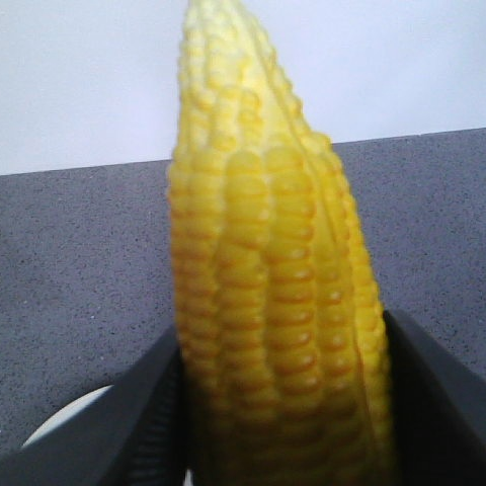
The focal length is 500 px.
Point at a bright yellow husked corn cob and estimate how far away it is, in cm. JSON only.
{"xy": [278, 308], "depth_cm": 9.0}
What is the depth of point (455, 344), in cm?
46.8
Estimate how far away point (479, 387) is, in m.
0.083
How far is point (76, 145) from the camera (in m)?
0.581
